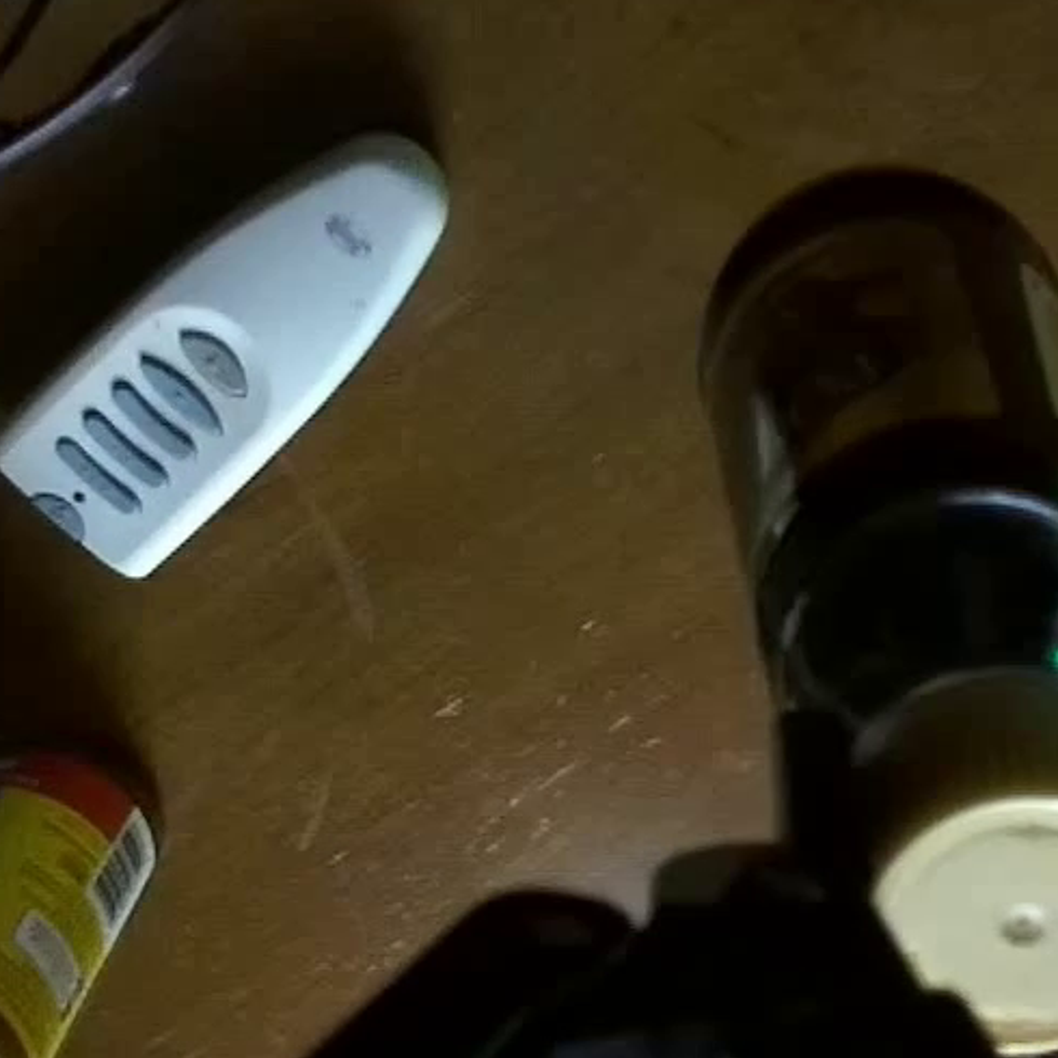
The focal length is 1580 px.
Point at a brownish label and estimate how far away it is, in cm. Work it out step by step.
Position in the image: (875, 324)
Endpoints: (724, 414), (971, 294)
Size in pixels = √((971 - 724)² + (414 - 294)²) = 275 px
Actual size ≈ 3.9 cm
Distance from the camera = focal length × actual size / size in pixels = 1580 × 3.9 / 275 = 22.4 cm
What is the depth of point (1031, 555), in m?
0.184
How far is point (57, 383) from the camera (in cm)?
38.2
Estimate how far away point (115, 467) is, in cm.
39.0
